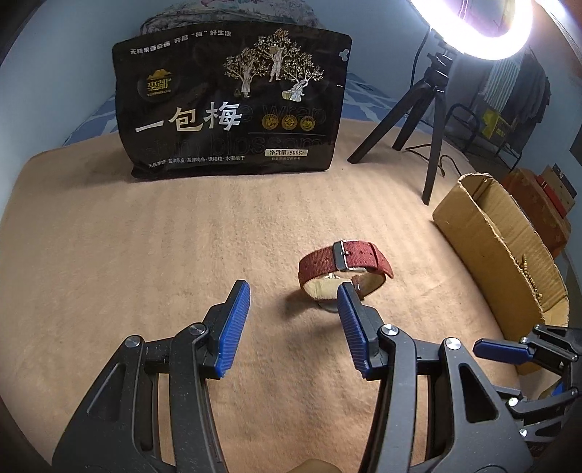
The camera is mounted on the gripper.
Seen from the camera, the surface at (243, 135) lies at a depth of 21.3 cm.
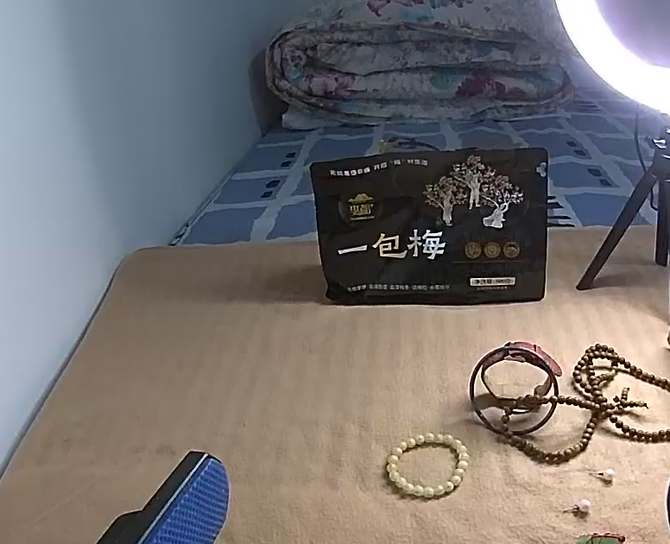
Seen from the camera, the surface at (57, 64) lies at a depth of 53.4 cm.
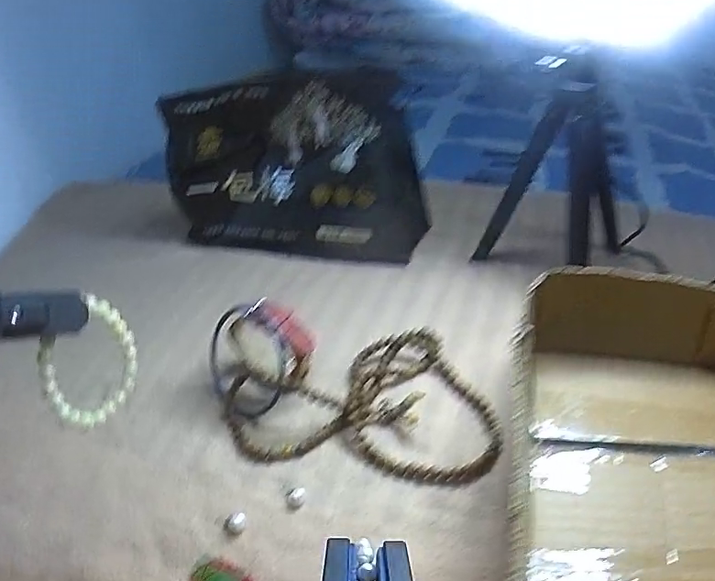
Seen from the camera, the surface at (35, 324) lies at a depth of 19.9 cm.
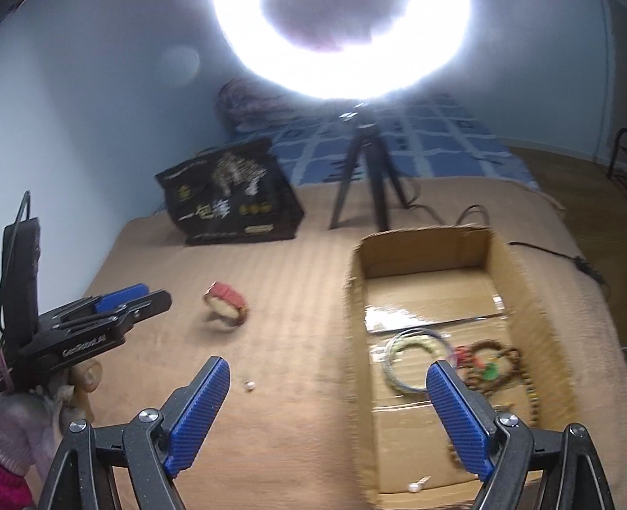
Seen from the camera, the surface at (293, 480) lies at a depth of 18.5 cm.
